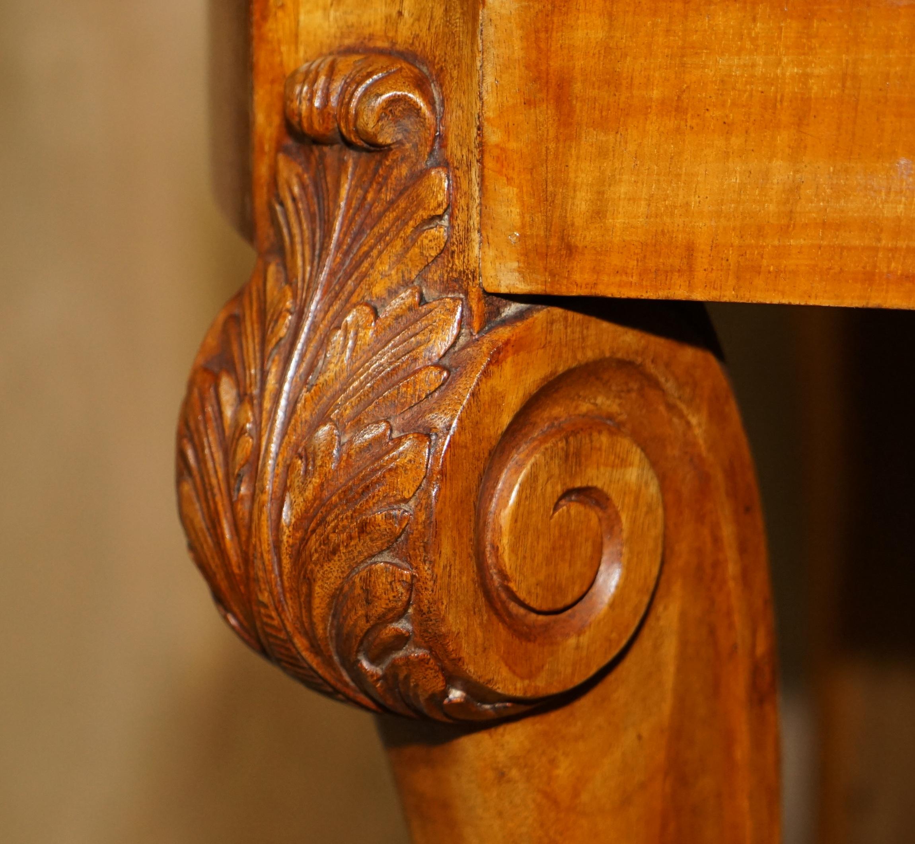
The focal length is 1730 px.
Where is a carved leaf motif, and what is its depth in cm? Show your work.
Location: (325, 424)
Edge pixels: (306, 680), (357, 90)
Apparent size = √((357 - 306)² + (680 - 90)²) = 592 px
True size ≈ 10.9 cm
Depth = focal length × true size / apparent size = 1730 × 10.9 / 592 = 31.9 cm
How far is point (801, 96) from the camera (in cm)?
27.6
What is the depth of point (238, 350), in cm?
33.9
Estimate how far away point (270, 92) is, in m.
0.333
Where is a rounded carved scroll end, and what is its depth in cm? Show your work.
Location: (568, 531)
Edge pixels: (563, 375), (577, 682)
Apparent size = √((577 - 563)² + (682 - 375)²) = 307 px
True size ≈ 5.8 cm
Depth = focal length × true size / apparent size = 1730 × 5.8 / 307 = 32.7 cm
